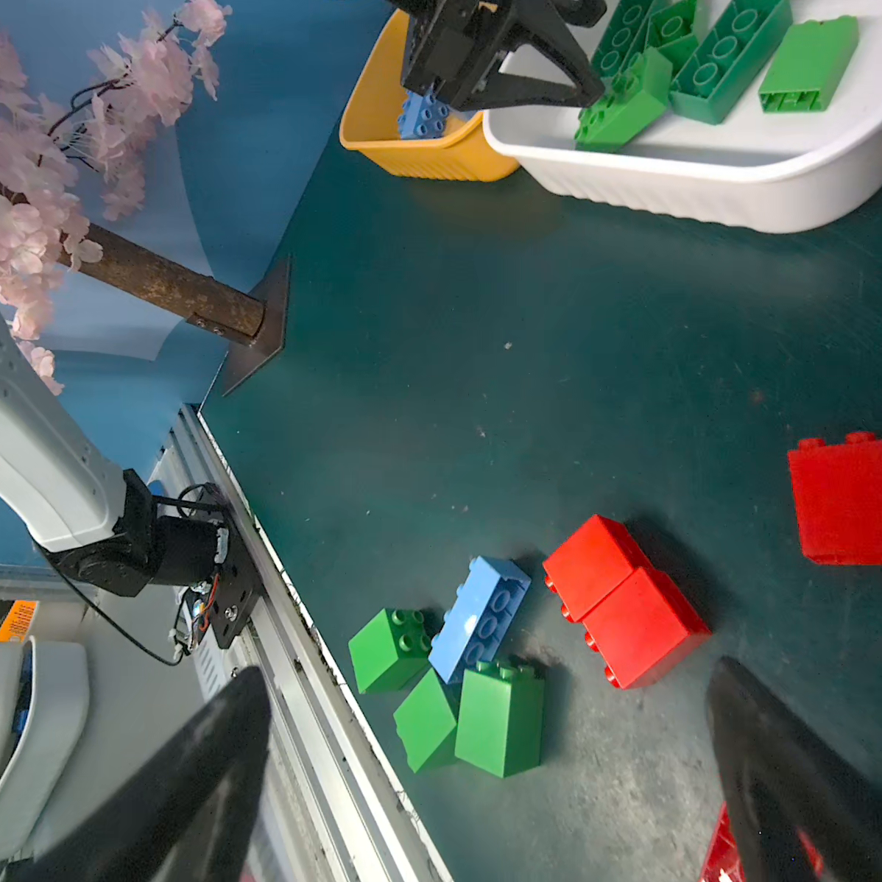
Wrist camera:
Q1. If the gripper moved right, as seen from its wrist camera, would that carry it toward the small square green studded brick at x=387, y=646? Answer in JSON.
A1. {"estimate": "no"}

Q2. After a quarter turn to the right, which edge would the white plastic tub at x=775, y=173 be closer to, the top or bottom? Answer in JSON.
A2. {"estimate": "bottom"}

